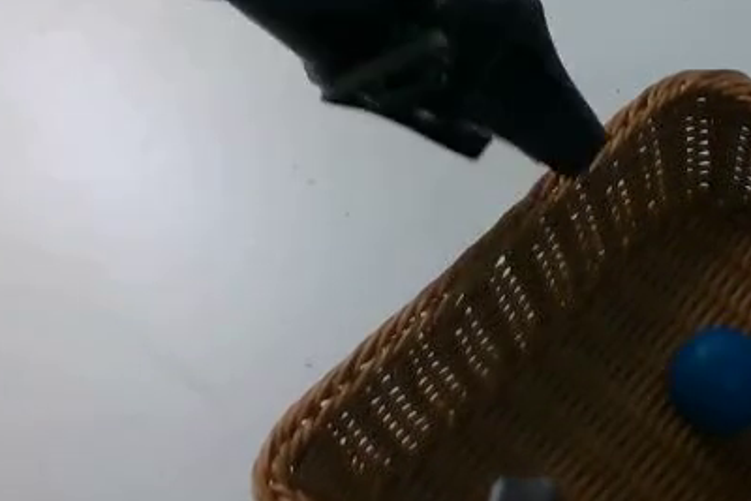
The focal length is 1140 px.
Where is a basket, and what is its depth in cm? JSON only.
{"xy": [725, 209], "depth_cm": 57.1}
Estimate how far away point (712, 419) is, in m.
0.481
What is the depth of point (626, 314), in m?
0.540
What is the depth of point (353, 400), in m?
0.466
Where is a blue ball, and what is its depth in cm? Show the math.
Location: (721, 374)
Endpoints: (720, 327), (720, 434)
Apparent size = 434 - 327 = 107 px
Real size ≈ 4.5 cm
Distance = focal length * real size / apparent size = 1140 * 4.5 / 107 = 47.9 cm
